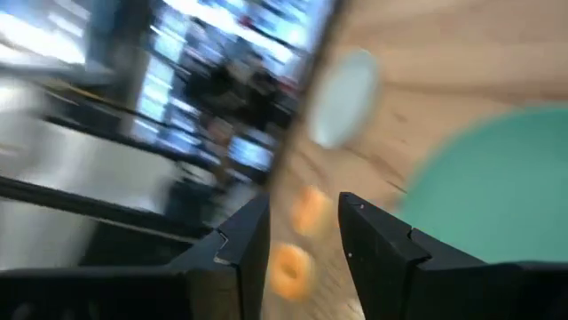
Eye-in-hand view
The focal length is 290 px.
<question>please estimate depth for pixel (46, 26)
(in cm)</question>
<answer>It's roughly 273.2 cm from the lens.</answer>
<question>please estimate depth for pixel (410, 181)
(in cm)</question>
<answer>It's roughly 33.0 cm from the lens.</answer>
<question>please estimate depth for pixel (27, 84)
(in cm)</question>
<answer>It's roughly 234.3 cm from the lens.</answer>
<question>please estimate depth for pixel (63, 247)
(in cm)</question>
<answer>It's roughly 207.5 cm from the lens.</answer>
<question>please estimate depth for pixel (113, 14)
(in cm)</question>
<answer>It's roughly 291.1 cm from the lens.</answer>
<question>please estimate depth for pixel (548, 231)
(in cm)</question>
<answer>It's roughly 19.2 cm from the lens.</answer>
